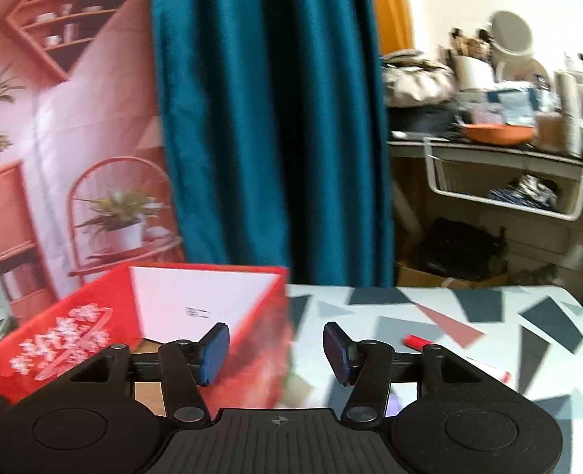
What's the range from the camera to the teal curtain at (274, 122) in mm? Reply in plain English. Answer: The camera is separated from the teal curtain at (274, 122) by 510 millimetres.
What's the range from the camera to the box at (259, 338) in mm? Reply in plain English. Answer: The camera is separated from the box at (259, 338) by 228 millimetres.
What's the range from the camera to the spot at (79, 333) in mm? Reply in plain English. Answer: The camera is separated from the spot at (79, 333) by 268 millimetres.
